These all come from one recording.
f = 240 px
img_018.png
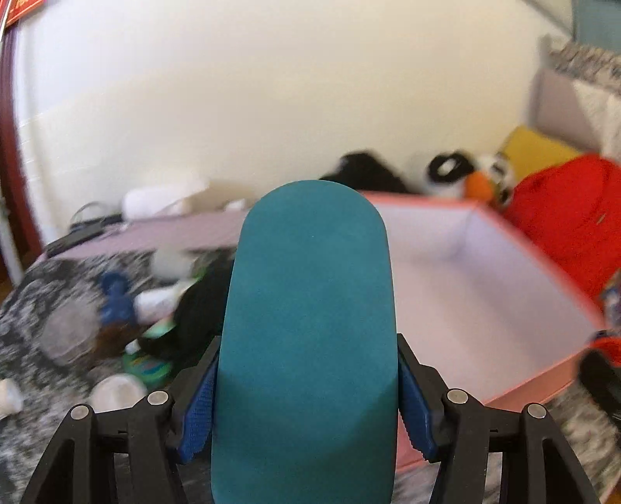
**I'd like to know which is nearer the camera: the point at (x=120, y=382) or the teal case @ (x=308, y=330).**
the teal case @ (x=308, y=330)

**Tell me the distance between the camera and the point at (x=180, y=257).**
approx. 37.2 cm

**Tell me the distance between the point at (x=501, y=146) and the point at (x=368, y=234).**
approx. 94.9 cm

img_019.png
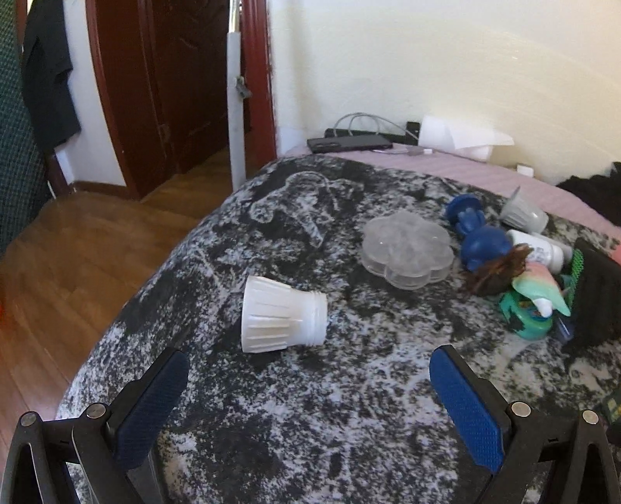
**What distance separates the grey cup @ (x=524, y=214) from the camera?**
approx. 27.7 cm

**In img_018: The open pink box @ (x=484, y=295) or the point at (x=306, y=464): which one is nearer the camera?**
the point at (x=306, y=464)

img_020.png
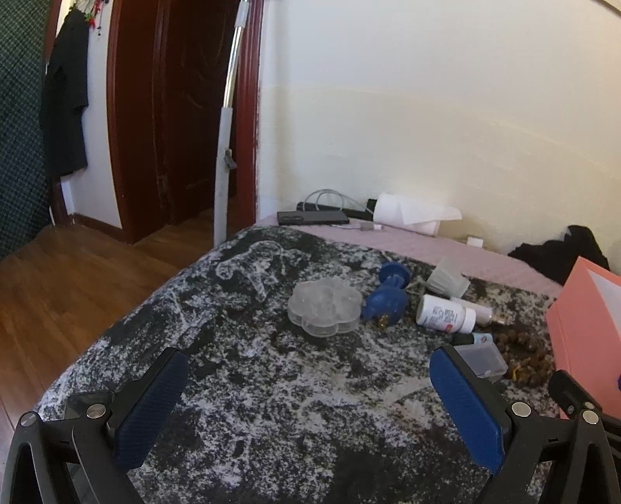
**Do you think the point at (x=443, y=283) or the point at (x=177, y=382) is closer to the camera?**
the point at (x=177, y=382)

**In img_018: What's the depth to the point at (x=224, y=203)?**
approx. 67.1 cm

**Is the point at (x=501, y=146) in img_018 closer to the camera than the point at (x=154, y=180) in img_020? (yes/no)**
yes

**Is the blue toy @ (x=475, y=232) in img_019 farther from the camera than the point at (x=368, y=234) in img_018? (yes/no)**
yes

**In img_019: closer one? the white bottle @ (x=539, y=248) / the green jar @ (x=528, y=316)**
the green jar

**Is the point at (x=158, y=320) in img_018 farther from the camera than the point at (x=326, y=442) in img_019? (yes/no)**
yes

